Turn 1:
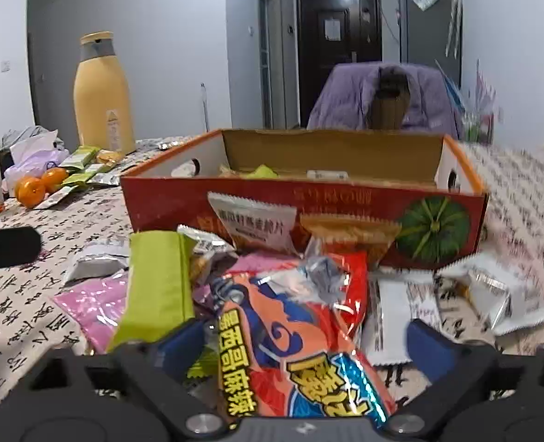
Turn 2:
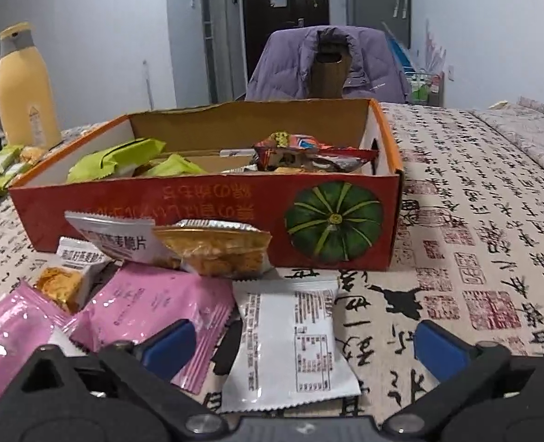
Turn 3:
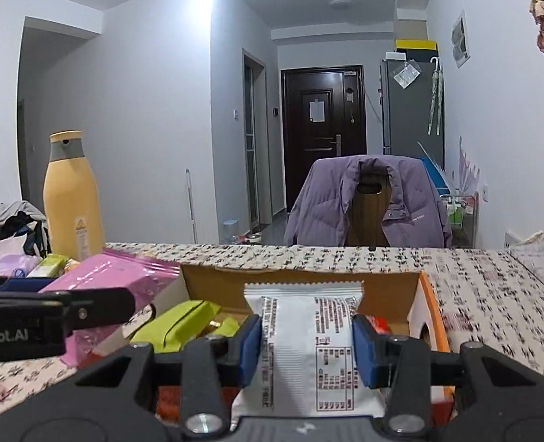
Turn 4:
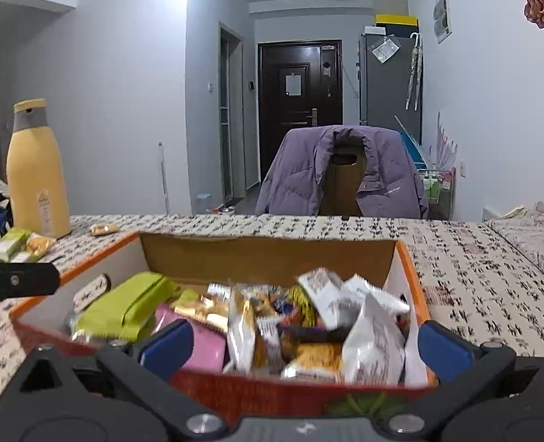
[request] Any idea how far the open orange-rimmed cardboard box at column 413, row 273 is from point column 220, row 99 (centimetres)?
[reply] about 358cm
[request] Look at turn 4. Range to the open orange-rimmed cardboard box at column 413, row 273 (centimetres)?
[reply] about 27cm
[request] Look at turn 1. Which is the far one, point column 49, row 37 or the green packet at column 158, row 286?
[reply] point column 49, row 37
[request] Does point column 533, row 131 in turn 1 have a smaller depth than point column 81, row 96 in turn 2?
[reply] yes
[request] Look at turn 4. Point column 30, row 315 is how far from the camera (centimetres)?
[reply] about 25cm
